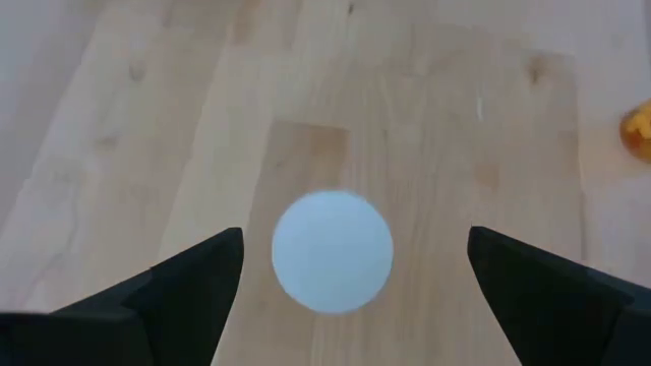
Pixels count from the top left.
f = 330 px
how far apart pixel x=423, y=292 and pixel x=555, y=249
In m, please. 0.079 meters
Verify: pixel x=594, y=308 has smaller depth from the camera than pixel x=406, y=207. yes
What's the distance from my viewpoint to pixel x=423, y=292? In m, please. 0.177 meters
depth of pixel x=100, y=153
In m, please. 0.202 meters
